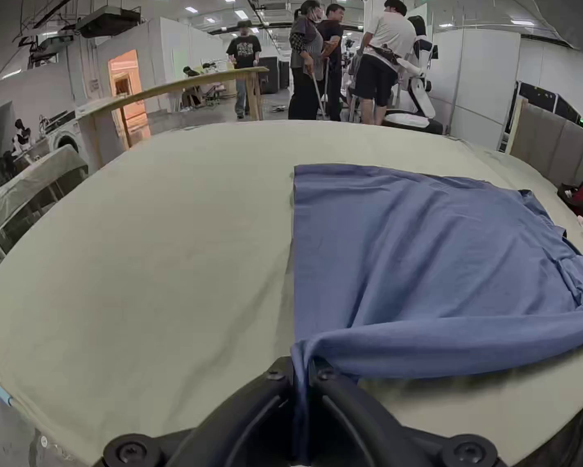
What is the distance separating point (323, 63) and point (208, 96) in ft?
14.843

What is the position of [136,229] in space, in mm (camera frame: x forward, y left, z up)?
(342, 264, 12)

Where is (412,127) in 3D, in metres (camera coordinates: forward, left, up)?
(2.099, -1.248, 1.145)

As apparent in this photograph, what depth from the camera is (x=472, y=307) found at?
0.179m

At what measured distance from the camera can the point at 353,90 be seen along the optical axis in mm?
2139

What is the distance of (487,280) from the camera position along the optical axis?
202mm

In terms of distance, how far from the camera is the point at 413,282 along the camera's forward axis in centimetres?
20.8

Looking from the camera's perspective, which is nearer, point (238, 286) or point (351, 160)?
point (238, 286)

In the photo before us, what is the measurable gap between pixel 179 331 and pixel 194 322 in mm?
17

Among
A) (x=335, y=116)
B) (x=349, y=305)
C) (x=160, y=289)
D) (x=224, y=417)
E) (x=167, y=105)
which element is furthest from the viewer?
(x=167, y=105)

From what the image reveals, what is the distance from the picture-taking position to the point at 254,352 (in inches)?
6.96

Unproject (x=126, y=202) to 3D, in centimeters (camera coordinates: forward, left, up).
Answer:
(43.3, 36.5, 7.7)

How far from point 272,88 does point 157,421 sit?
26.062 feet

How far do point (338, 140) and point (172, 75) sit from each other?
6.937 m

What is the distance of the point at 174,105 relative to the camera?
5.397m

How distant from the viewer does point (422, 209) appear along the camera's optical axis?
0.993ft

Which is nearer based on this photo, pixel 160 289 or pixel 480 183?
pixel 160 289

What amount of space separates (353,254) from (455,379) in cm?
15.8

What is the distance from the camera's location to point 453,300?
0.187 meters

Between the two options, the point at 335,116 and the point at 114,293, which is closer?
the point at 114,293

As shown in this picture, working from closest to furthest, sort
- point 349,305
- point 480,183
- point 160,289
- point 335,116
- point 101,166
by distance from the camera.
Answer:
1. point 349,305
2. point 160,289
3. point 480,183
4. point 101,166
5. point 335,116

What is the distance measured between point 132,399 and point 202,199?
0.337m

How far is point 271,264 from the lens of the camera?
10.27 inches
